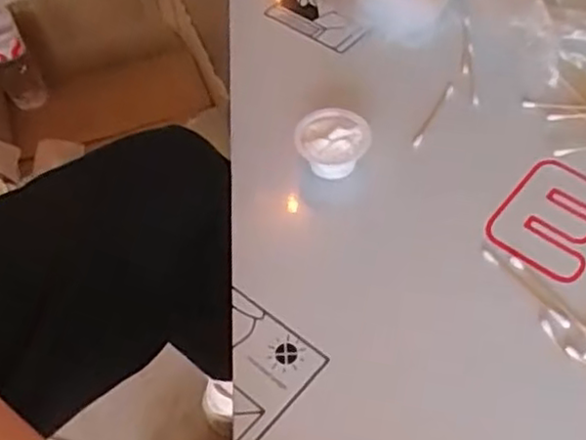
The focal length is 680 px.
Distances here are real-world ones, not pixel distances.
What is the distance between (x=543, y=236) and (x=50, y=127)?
38.30 inches

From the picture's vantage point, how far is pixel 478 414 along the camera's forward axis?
387 mm

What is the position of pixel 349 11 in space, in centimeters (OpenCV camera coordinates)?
(5.1, -18.5, 60.1)

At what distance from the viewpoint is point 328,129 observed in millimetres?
487

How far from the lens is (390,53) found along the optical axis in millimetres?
575

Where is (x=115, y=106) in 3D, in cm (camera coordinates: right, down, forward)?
(-31.2, -20.2, 121.5)

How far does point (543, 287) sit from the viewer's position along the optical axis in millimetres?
430

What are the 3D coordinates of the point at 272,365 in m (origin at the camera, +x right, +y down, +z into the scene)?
(-0.012, 0.089, 0.418)

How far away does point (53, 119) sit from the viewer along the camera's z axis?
121.7 centimetres

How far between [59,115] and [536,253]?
3.224ft

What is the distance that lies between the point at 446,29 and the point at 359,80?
0.283ft

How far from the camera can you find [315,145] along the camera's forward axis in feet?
1.573

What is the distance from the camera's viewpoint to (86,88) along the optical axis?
1224 mm

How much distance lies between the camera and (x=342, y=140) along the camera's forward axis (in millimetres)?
482

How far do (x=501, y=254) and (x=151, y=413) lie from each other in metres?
0.579

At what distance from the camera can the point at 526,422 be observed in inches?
15.01
